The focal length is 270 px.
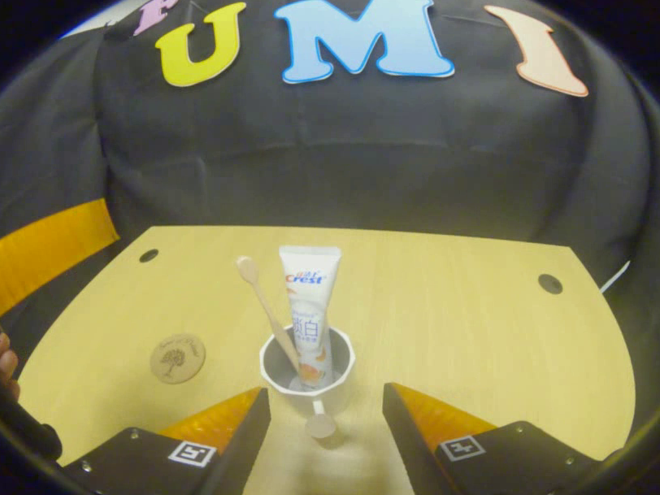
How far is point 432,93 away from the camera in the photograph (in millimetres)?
414

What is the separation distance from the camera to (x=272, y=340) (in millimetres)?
219

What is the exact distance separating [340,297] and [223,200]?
51.0 cm

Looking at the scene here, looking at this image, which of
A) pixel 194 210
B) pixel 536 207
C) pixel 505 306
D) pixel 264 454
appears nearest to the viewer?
pixel 264 454

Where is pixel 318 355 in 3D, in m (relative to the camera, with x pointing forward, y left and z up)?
(0.192, 0.009, -0.097)

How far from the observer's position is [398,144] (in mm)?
501

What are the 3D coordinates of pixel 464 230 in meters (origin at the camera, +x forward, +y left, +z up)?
(0.546, -0.309, 0.050)

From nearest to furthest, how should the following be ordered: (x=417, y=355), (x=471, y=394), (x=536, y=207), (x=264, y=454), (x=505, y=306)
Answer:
(x=264, y=454) < (x=471, y=394) < (x=417, y=355) < (x=505, y=306) < (x=536, y=207)

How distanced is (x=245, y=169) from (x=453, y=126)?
1.678 ft

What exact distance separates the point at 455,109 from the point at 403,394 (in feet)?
1.813

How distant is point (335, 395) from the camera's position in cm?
18.4

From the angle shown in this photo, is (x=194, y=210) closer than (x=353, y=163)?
No

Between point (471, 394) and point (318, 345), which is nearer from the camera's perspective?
point (318, 345)

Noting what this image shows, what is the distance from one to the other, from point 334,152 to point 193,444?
59.4cm

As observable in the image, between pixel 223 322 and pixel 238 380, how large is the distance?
4.74 inches

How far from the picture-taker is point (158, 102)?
56.1 cm

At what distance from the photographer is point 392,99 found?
450 mm

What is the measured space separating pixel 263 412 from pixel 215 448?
5.9 centimetres

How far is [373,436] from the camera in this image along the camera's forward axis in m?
0.199

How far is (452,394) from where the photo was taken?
0.751ft

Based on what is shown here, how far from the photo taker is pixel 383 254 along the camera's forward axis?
0.490m

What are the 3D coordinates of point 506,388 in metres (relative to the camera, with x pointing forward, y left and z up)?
(0.214, -0.214, -0.184)

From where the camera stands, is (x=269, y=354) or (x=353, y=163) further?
(x=353, y=163)
